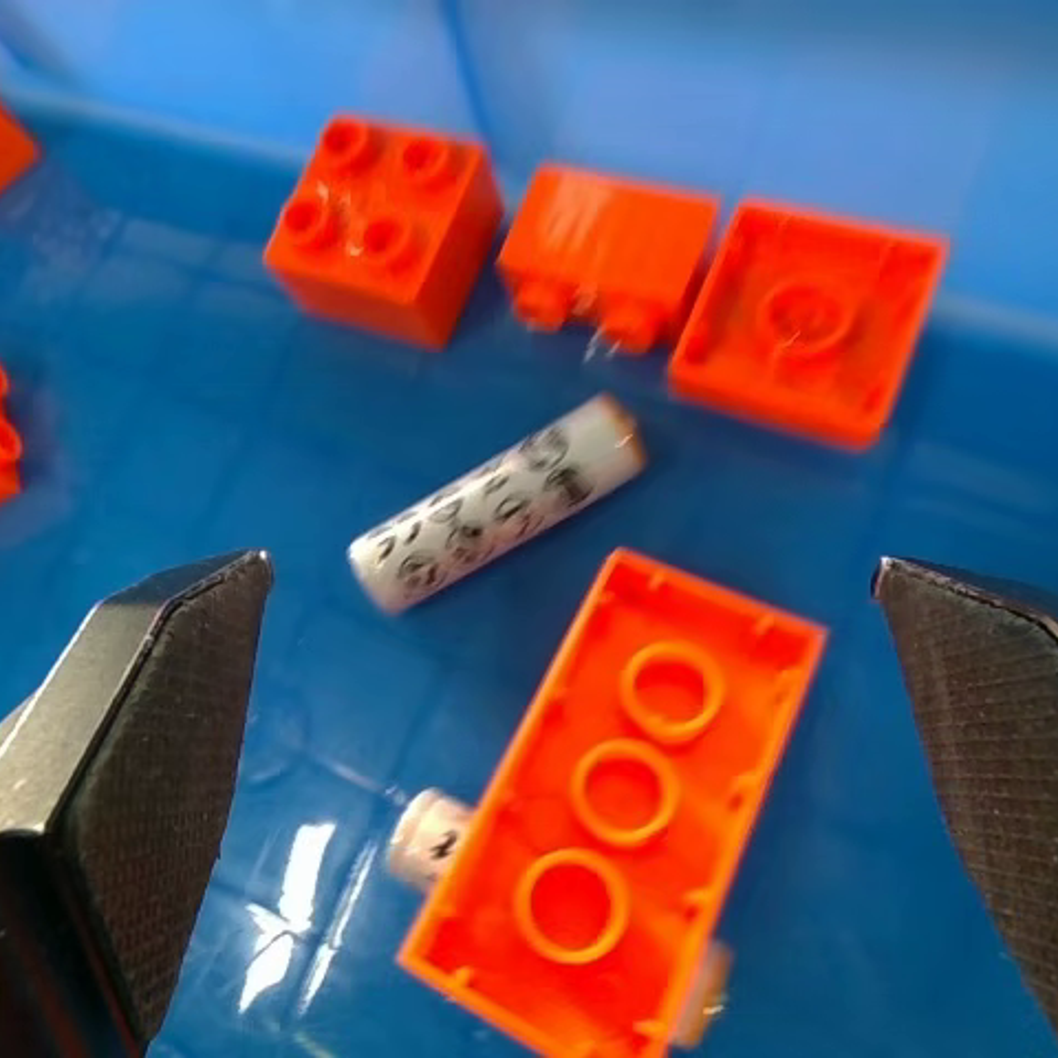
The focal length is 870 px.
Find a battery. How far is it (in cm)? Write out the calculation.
Location: (494, 501)
Endpoints: (363, 587), (634, 426)
Apparent span = √((634 − 363)² + (587 − 426)²) = 315 px
Real span ≈ 4.9 cm
Distance from the camera = focal length × real span / apparent span = 870 × 4.9 / 315 = 13.5 cm
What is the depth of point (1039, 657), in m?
0.074
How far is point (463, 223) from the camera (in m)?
0.147
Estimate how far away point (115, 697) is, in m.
0.067
